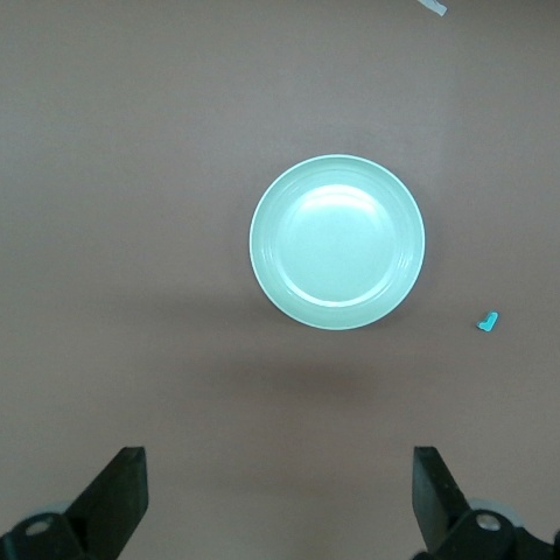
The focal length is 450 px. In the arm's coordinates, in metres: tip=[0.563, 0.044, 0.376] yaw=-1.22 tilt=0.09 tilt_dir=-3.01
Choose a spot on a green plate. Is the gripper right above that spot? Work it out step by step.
Green plate: at (336, 244)
Going straight down, the gripper lands at: (307, 281)
Error right in the image ≈ 0.035 m
Error up in the image ≈ 0.044 m
Image right, in the arm's axes = (cos(yaw), sin(yaw)) = (cos(-1.22), sin(-1.22)) = (0.344, -0.939)
Image up, in the arm's axes = (-sin(yaw), cos(yaw)) = (0.939, 0.344)
Move = error right * image right + error up * image up = 0.035 * (0.344, -0.939) + 0.044 * (0.939, 0.344) = (0.053, -0.018) m
New position = tip + move = (0.563, 0.044) + (0.053, -0.018) = (0.616, 0.026) m
Length of the move = sqrt(0.053^2 + (-0.018)^2) = 0.056 m
Lined up (within 0.02 m)? 0.056 >= 0.02, so no
